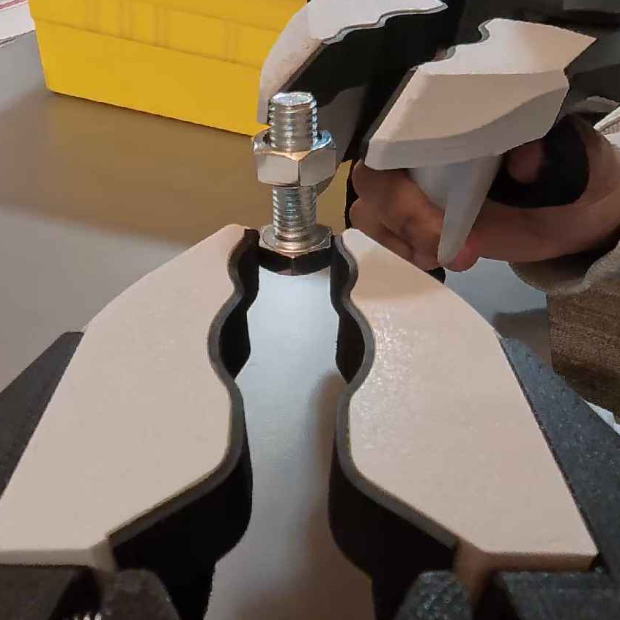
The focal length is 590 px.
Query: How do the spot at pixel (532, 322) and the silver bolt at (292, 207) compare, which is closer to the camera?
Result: The silver bolt at (292, 207).
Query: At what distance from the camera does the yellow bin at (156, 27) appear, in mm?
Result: 363 mm.
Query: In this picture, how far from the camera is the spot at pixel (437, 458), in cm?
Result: 8 cm.
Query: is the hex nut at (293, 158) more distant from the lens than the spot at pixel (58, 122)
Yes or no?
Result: No.
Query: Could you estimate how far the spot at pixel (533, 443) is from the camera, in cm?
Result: 8 cm.
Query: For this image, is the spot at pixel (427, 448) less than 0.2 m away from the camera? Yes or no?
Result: Yes.
